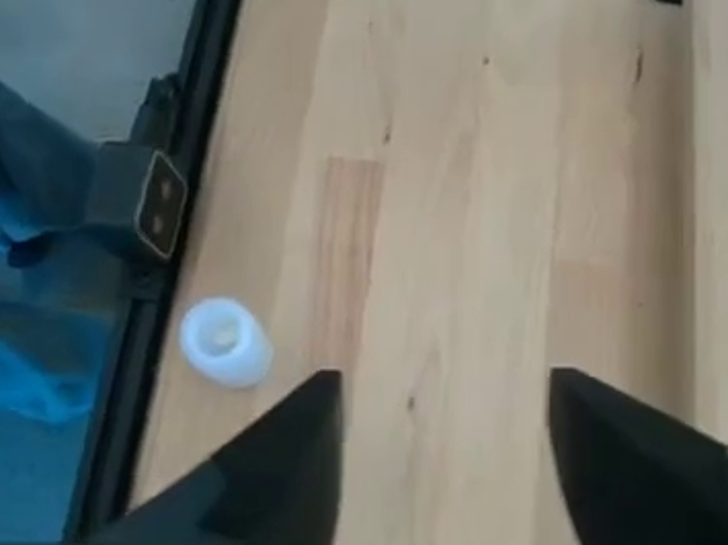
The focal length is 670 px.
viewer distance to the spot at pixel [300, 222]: 35.8 cm
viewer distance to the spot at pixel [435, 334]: 34.0 cm
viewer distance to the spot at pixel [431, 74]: 38.2 cm
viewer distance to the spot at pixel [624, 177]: 36.4 cm
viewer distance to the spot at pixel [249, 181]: 36.5 cm
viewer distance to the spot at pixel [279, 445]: 7.6 cm
